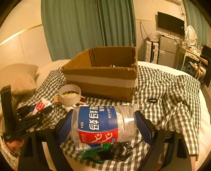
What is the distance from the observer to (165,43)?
1.072 meters

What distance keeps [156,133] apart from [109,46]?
413mm

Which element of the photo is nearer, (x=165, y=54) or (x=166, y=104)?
(x=166, y=104)

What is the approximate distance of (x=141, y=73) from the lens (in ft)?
1.311

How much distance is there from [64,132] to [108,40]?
7.442 feet

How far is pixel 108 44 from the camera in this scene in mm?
1980

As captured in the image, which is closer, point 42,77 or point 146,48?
point 42,77

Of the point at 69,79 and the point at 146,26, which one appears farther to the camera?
the point at 146,26

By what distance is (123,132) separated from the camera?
93 millimetres

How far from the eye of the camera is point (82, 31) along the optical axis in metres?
1.167

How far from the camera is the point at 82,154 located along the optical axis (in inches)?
6.19

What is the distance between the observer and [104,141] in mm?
91

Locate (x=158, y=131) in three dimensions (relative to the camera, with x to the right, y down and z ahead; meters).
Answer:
(0.056, 0.046, 0.063)

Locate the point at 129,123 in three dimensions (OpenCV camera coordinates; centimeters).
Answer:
(3.1, 4.5, 9.6)

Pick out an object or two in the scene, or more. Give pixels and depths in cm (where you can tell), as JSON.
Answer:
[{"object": "open cardboard box", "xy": [103, 79], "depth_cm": 24.1}, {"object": "clear floss-pick jar", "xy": [103, 125]}, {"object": "black hair tie", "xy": [153, 100]}, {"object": "white tape ring", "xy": [70, 95]}, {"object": "green packet", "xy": [95, 152], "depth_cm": 15.7}, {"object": "pillow", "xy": [17, 79]}]

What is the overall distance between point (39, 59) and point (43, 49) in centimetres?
13.2

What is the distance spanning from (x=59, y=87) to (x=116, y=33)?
6.542ft

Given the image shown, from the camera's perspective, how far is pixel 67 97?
261mm
